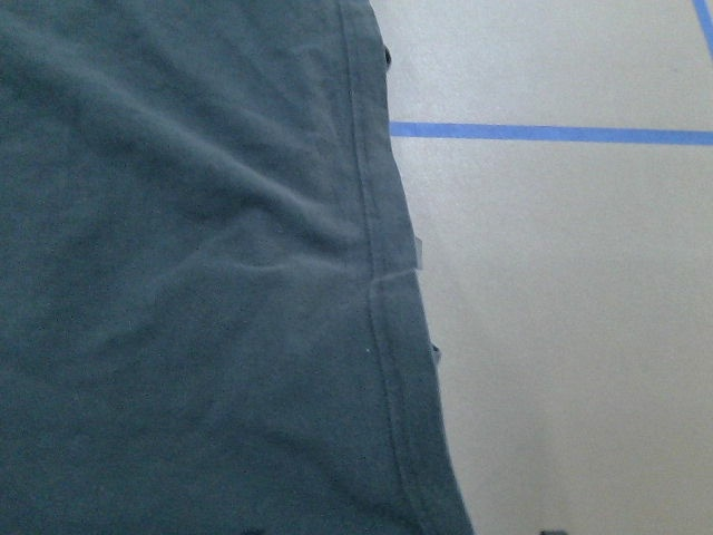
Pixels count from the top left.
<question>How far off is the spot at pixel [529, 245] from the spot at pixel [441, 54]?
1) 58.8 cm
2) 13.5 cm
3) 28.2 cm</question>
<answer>2) 13.5 cm</answer>
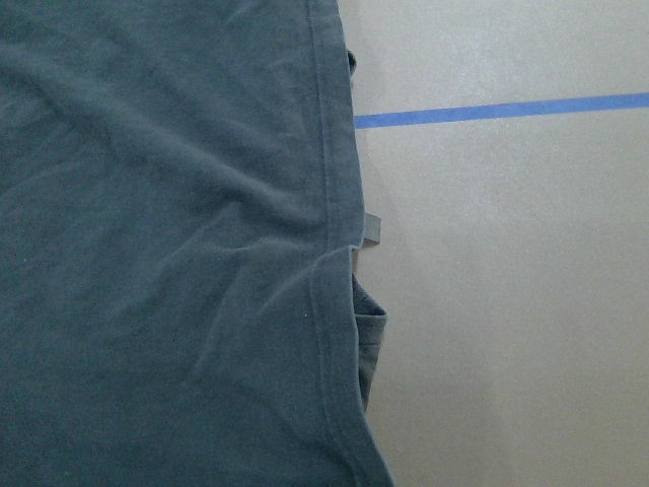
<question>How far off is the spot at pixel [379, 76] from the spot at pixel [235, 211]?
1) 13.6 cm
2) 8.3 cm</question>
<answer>1) 13.6 cm</answer>
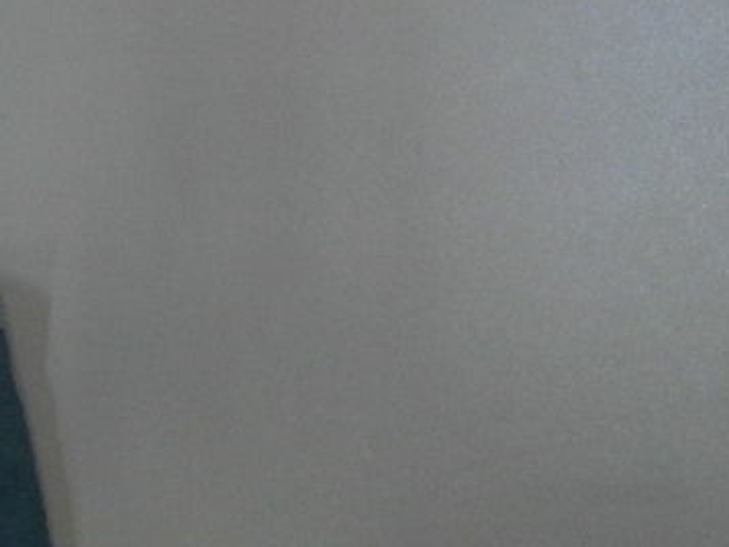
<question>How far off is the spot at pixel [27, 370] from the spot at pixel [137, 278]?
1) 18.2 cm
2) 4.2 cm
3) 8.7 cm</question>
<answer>2) 4.2 cm</answer>
